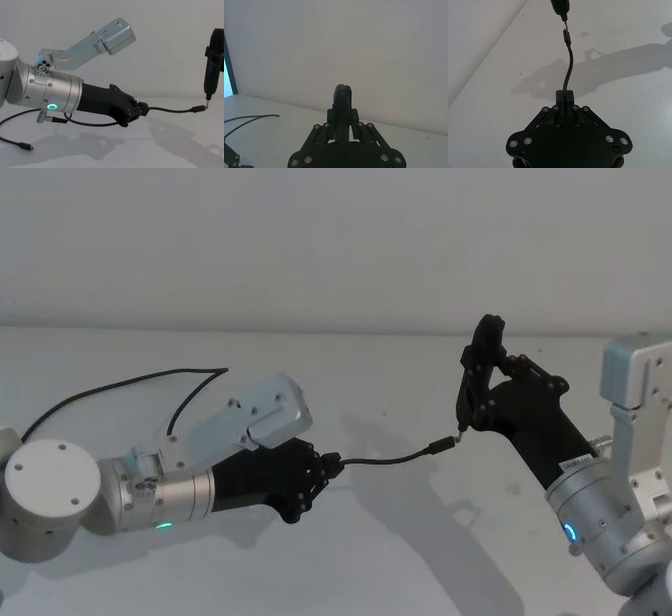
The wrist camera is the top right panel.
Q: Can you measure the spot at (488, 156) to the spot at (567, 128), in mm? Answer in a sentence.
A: The vector from the spot at (488, 156) to the spot at (567, 128) has a length of 245 millimeters.
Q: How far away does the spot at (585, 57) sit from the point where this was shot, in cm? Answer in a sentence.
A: From where the picture was taken, the spot at (585, 57) is about 31.8 centimeters away.
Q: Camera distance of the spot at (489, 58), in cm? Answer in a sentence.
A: The estimated depth of the spot at (489, 58) from the camera is 45.7 centimeters.
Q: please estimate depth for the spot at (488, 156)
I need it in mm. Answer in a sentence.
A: Measured from the camera, the spot at (488, 156) is 274 millimeters away.
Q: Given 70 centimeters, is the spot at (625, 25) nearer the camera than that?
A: Yes.
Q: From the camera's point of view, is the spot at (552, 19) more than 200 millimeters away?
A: Yes.
